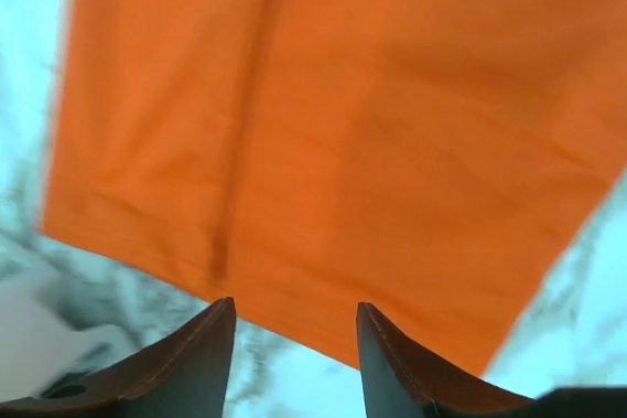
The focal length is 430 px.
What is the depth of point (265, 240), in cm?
27.0
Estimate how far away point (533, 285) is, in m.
0.25
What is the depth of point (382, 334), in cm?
11.0
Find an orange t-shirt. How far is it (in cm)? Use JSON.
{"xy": [300, 152], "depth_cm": 24.8}
